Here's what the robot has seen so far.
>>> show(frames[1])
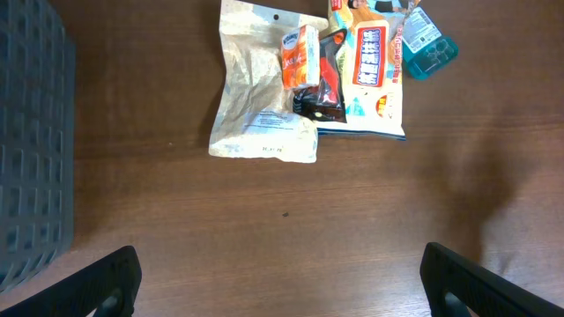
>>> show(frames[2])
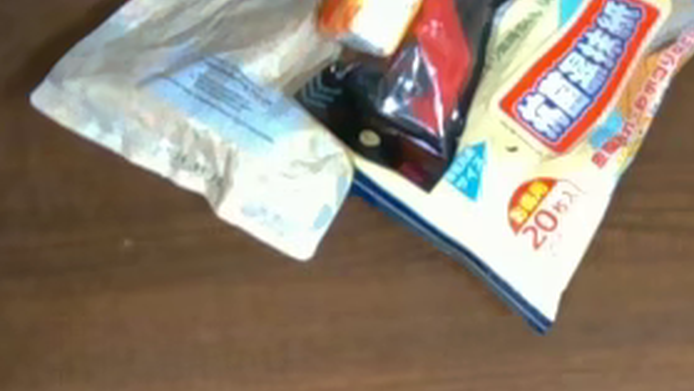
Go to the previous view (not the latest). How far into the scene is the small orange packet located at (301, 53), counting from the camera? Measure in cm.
I'd say 36.7 cm.
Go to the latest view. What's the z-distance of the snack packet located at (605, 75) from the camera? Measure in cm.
I'd estimate 38.7 cm.
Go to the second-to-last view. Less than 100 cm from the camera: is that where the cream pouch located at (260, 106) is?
Yes
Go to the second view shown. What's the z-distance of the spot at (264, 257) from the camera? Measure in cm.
Depth: 41.3 cm.
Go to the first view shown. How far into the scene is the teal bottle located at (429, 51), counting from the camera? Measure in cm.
It's about 42.2 cm away.
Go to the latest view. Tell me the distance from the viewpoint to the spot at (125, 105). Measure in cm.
Maybe 40.5 cm.
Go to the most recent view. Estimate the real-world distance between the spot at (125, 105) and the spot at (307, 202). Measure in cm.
roughly 9.6 cm
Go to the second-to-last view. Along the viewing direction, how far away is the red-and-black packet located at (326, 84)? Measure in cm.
Roughly 39.3 cm from the viewpoint.
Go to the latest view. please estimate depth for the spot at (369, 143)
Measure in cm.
40.0 cm or so.
